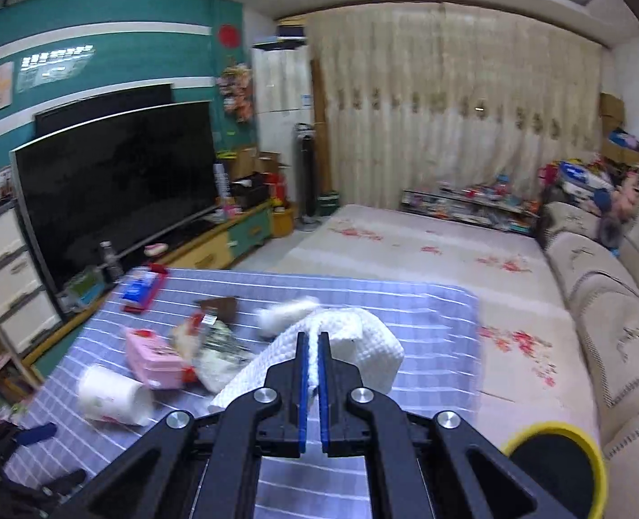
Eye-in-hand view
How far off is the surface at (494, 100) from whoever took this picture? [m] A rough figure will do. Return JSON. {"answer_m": 1.8}
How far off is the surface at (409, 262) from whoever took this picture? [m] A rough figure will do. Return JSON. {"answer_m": 1.6}
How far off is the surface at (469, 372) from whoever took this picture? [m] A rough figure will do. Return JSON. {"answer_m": 0.3}
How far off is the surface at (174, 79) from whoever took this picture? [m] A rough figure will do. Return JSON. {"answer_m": 1.5}
